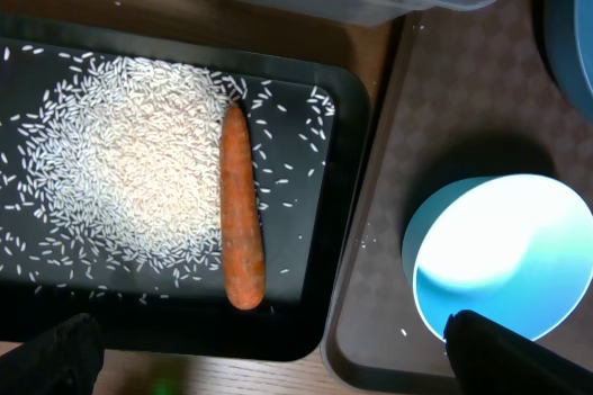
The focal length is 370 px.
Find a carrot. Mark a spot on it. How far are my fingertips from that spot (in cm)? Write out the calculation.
Where the fingertips would meet: at (268, 332), depth ≈ 9.5 cm
Carrot: at (242, 251), depth ≈ 22.9 cm
Ahead = object depth - fingertip depth = 22.9 - 9.5 = 13.4 cm
Right of the fingertips ≈ -1.8 cm
Down from the fingertips ≈ -0.4 cm
Total distance = sqrt(ahead^2 + right^2 + down^2) = sqrt(13.4^2 + (-1.8)^2 + (-0.4)^2) = 13.5 cm
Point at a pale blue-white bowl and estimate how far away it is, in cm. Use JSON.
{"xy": [500, 248], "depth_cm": 26.7}
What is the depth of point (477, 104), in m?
0.242
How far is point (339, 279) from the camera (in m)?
0.244
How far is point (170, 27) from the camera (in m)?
0.217
